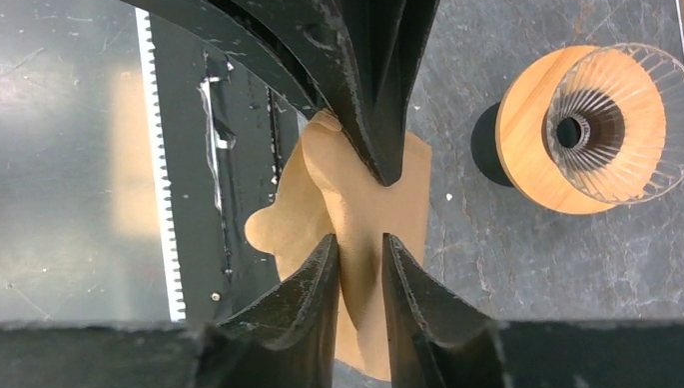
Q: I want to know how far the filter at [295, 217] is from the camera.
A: I'd estimate 5.1 inches.
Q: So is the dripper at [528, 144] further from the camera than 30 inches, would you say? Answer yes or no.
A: no
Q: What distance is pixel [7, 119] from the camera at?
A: The depth is 18.3 inches.
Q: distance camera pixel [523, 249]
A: Roughly 17.6 inches from the viewpoint.
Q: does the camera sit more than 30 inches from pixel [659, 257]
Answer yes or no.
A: no
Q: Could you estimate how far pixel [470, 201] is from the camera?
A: Approximately 17.6 inches.
